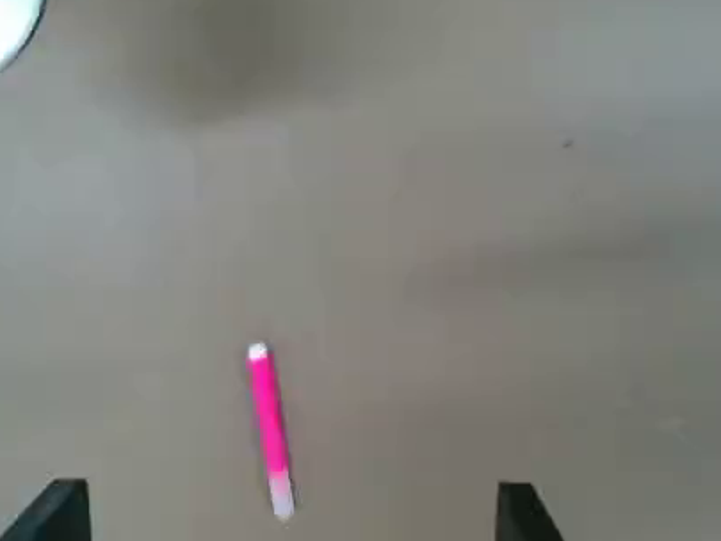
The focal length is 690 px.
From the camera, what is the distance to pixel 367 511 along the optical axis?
0.533 meters

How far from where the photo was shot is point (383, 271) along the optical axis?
50.2 centimetres

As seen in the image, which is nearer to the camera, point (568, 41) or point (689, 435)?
point (568, 41)

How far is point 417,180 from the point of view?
1.611 feet

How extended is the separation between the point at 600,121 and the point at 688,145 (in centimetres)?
6.4

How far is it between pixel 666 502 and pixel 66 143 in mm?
522

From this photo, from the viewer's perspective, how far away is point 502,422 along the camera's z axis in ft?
1.717

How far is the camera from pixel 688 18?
0.476m

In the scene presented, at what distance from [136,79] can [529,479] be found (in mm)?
413

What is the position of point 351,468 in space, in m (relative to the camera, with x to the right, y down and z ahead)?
(-0.007, 0.151, 0.526)

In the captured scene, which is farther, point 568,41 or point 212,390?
point 212,390

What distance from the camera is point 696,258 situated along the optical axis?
0.506 metres

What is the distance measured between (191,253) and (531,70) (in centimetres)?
27.1

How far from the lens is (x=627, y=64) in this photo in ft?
1.575

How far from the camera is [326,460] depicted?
525 mm

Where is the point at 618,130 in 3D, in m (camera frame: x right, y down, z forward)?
(0.180, -0.098, 0.488)

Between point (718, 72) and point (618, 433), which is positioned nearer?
point (718, 72)

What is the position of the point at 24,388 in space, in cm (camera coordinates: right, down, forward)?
(-25.4, 9.0, 51.1)

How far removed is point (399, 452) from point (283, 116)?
263mm

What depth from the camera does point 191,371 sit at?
51.1 cm

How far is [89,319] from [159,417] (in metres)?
0.090
